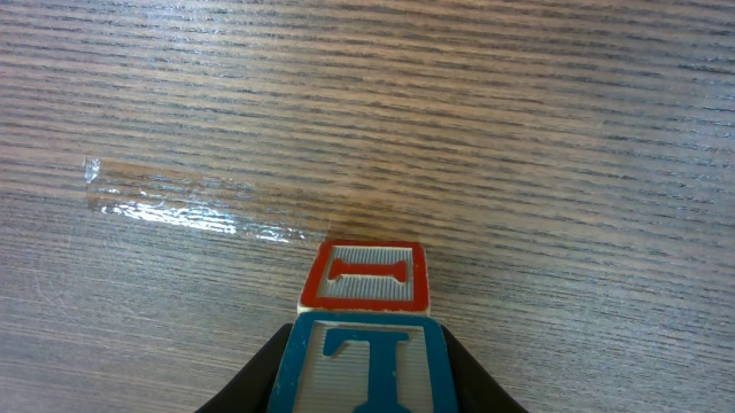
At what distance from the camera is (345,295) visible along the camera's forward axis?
8.5cm

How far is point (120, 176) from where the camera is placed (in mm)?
109

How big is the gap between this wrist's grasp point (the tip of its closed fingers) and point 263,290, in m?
0.043

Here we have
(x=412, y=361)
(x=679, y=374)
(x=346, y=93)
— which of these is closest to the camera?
(x=412, y=361)

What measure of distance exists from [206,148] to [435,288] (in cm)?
7.8

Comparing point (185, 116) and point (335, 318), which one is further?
point (185, 116)

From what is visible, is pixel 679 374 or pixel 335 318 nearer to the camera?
pixel 335 318

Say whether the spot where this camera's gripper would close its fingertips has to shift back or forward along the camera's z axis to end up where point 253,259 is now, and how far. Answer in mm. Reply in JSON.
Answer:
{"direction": "forward", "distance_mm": 22}

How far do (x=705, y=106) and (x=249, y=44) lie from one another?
0.350 feet

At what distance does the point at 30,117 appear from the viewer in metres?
0.105

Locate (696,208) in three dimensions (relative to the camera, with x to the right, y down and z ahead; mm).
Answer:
(85, 1, 94)

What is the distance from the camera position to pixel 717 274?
10.1cm

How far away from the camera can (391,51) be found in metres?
0.087

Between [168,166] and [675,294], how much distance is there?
0.489 feet

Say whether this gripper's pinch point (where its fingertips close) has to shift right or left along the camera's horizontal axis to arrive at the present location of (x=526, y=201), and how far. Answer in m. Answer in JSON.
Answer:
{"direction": "right", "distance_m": 0.043}

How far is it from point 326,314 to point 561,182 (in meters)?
0.067

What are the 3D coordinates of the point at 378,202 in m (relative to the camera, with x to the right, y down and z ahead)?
(0.004, -0.001, 0.103)

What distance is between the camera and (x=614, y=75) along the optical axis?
0.273 ft

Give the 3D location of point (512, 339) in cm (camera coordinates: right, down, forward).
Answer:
(4.7, 4.3, 11.8)

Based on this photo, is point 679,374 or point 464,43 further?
point 679,374

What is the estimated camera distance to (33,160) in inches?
4.34

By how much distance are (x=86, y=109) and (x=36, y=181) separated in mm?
33

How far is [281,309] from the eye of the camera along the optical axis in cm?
12.4

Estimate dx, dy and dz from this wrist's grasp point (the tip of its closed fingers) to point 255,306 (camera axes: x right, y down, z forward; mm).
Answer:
(-36, -1, 30)

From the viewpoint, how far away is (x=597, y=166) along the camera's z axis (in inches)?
3.64

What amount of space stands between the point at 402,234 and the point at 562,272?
1.85 inches

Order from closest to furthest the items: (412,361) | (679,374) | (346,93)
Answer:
1. (412,361)
2. (346,93)
3. (679,374)
